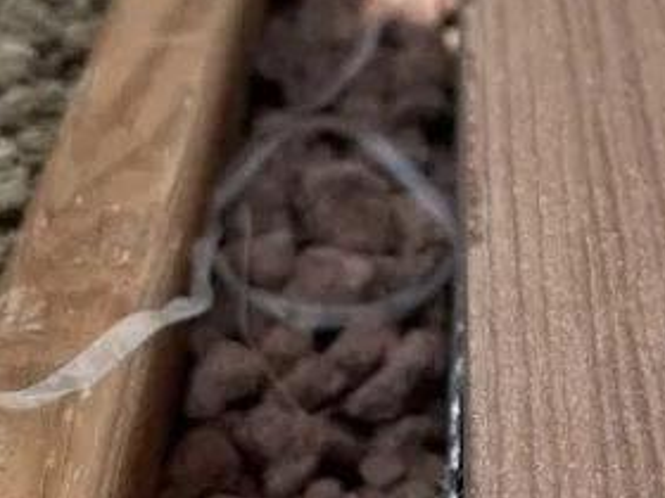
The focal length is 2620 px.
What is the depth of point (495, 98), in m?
0.40
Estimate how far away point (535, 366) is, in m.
0.36
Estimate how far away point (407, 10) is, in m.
0.52
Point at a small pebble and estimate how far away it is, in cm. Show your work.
Location: (397, 378)
Edges: (355, 418), (440, 337)
Size in pixels = sqrt((440 - 355)^2 + (418 - 337)^2) = 117 px
Actual size: about 1.9 cm
Distance from the camera = focal length * actual size / size in pixels = 2620 * 1.9 / 117 = 42.5 cm
